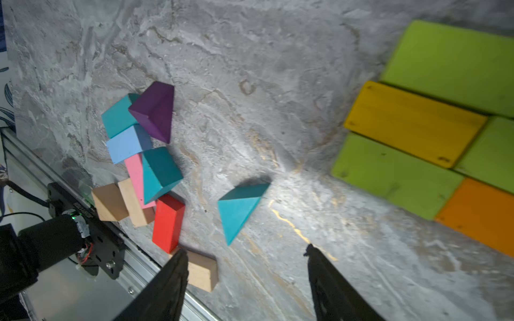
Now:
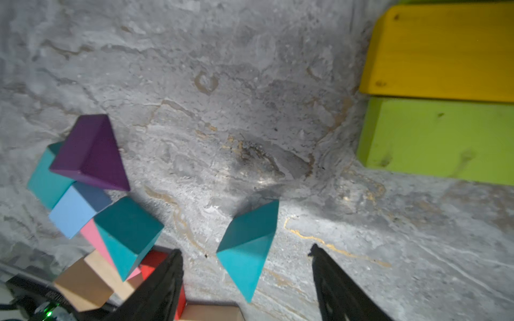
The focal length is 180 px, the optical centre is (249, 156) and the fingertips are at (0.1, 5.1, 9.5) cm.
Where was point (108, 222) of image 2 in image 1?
[149, 159]
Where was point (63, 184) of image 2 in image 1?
[128, 123]
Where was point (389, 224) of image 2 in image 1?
[342, 227]
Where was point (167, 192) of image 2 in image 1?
[195, 153]
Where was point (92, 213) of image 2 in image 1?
[139, 150]
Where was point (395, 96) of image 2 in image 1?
[359, 133]
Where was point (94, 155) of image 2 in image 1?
[158, 109]
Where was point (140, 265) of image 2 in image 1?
[157, 199]
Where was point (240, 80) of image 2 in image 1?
[269, 93]
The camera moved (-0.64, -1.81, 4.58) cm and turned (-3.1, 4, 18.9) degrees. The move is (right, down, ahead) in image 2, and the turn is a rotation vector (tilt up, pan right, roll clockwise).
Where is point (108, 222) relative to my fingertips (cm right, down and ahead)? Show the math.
Match in image 1: (149, 159)
Lens distortion: small, but non-square pixels can throw off triangulation
Depth by eye ≈ 13.3 cm
Right of the camera ≈ -10.4 cm
Down from the camera ≈ 4.5 cm
From the fingertips = (right, down, depth) − fingertips = (-10.4, 4.5, 13.3) − (0.1, 5.1, 9.5) = (-10.5, -0.6, 3.8) cm
Between the fingers? no
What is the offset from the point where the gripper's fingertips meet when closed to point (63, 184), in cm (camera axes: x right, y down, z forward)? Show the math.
Match in image 1: (128, 123)
Lens distortion: small
Corrected for the turn = (128, 123) rotated by (3.1, -4, -18.9) degrees = (102, 157)
Shift in x = 102 − 63 = 39 px
Pixels from centre = 102 − 249 = -147 px
Depth = (focal length × move right − pixels from centre × move ahead) ÷ shift = (180 × (-0.64) − (-147) × 4.58) ÷ 39 = (-115.2 − (-673.26)) ÷ 39 = 558.06 ÷ 39 = 14.3 cm
Right of the camera = (x − centre x) × depth ÷ focal length = (63 − 249) × 14.3 ÷ 180 = -14.8 cm
Down from the camera = (y − centre y) × depth ÷ focal length = (184 − 156) × 14.3 ÷ 180 = 2.2 cm
From the fingertips = (right, down, depth) − fingertips = (-14.8, 2.2, 14.3) − (0.1, 5.1, 9.5) = (-14.9, -2.9, 4.8) cm
Between the fingers? no
